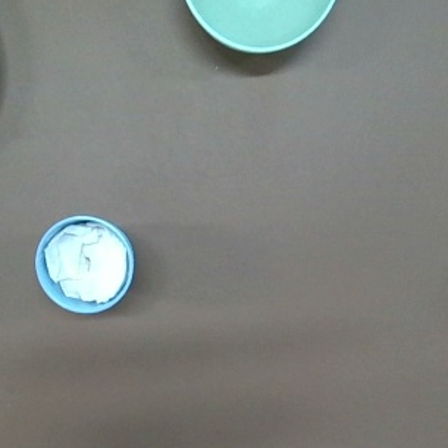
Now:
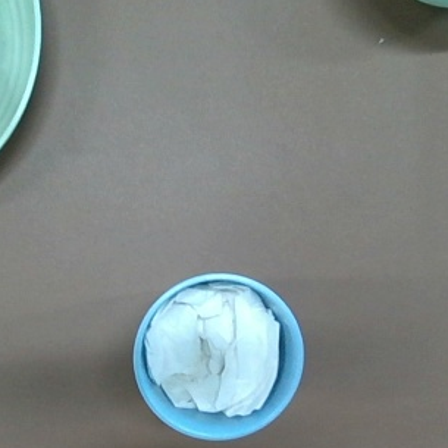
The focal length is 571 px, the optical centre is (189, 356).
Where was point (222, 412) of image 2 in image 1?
[95, 301]
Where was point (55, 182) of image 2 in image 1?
[5, 156]
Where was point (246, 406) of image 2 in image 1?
[106, 297]
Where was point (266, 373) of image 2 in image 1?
[118, 277]
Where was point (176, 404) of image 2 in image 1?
[67, 295]
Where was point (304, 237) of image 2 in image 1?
[168, 197]
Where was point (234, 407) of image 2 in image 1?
[100, 298]
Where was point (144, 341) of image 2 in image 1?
[44, 254]
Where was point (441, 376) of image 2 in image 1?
[262, 293]
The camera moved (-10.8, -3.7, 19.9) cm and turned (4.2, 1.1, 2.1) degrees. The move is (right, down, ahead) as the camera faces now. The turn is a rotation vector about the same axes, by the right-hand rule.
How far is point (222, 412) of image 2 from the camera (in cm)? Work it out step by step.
Match in image 1: (95, 301)
Lens distortion: small
Without the rotation = (95, 301) rotated by (-4.2, -1.1, -2.1) degrees = (83, 347)
Shift in x = 83 - 222 = -139 px
Pixels from centre = 83 - 189 = -106 px
Depth = (focal length * move right - pixels from centre * move ahead) / shift = (571 * (-10.8) - (-106) * 19.9) / (-139) = (-6166.8 - (-2109.4)) / (-139) = -4057.4 / (-139) = 29.2 cm
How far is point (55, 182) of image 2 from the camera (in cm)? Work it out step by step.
Match in image 1: (5, 156)
Lens distortion: small
Without the rotation = (5, 156) rotated by (-4.2, -1.1, -2.1) degrees = (-9, 208)
Shift in x = -9 - 55 = -64 px
Pixels from centre = -9 - 189 = -198 px
Depth = (focal length * move right - pixels from centre * move ahead) / shift = (571 * (-10.8) - (-198) * 19.9) / (-64) = (-6166.8 - (-3940.2)) / (-64) = -2226.6 / (-64) = 34.8 cm
